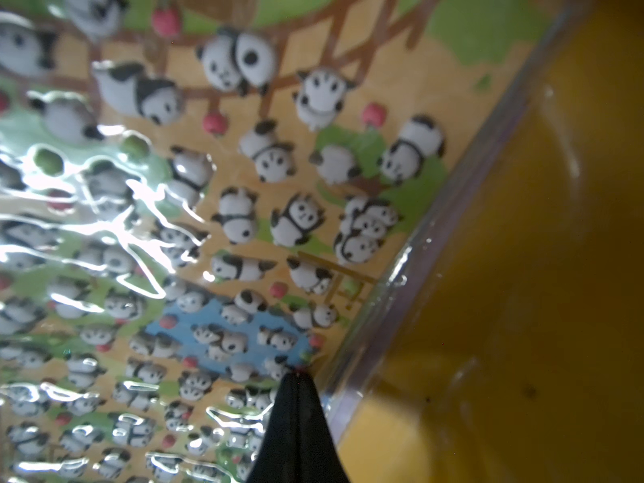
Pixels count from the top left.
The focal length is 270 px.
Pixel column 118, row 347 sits 85 millimetres from the camera.
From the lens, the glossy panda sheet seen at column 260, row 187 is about 65 millimetres away.
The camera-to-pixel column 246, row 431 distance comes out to 102 millimetres.
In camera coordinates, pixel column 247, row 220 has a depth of 69 millimetres.
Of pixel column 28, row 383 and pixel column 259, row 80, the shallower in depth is pixel column 259, row 80.
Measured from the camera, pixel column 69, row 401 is 92 millimetres away.
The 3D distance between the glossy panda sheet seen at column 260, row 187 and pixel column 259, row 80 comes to 22 millimetres.
